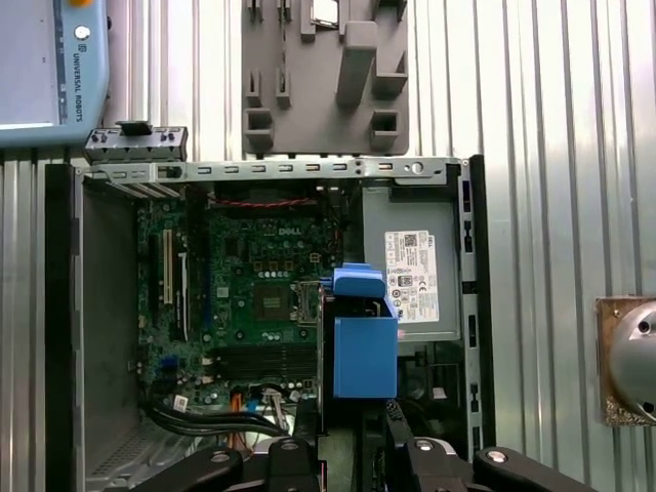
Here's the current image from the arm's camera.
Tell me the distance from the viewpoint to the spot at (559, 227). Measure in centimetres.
Somewhere near 51.0 cm.
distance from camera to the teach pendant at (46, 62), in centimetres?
Approximately 47.1 cm.
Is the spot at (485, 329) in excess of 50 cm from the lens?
nope
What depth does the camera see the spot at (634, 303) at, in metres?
Around 0.497 m.
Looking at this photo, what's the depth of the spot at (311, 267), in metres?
Around 0.480 m.
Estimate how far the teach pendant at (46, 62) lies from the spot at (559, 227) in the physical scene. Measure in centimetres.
That's roughly 65.3 cm.
